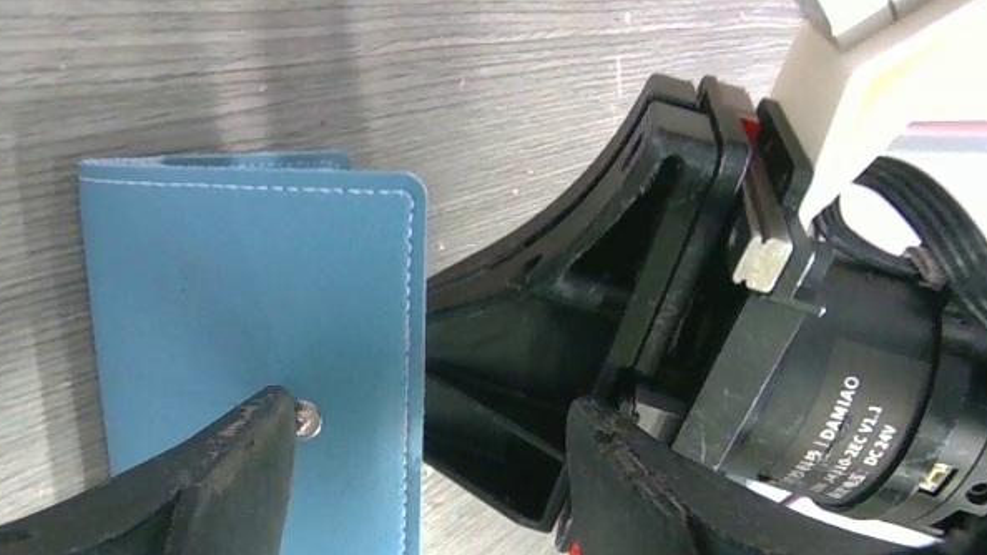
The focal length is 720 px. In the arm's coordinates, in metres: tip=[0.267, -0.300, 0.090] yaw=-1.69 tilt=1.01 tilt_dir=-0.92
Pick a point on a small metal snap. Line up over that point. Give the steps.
Small metal snap: at (308, 416)
Going straight down, the gripper lands at: (411, 402)
Offset right in the image ≈ -0.015 m
Offset up in the image ≈ -0.003 m
Image right, in the arm's axes = (cos(yaw), sin(yaw)) = (cos(-1.69), sin(-1.69)) = (-0.119, -0.993)
Image up, in the arm's axes = (-sin(yaw), cos(yaw)) = (0.993, -0.119)
Move = offset right · image right + offset up · image up = -0.015 · (-0.119, -0.993) + (-0.003) · (0.993, -0.119) = (-0.001, 0.015) m
Target = tip + move = (0.267, -0.300) + (-0.001, 0.015) = (0.266, -0.285) m
Distance to move = √((-0.001)² + 0.015²) = 0.015 m
Already lined up (within 0.02 m)? 0.015 < 0.02, so yes
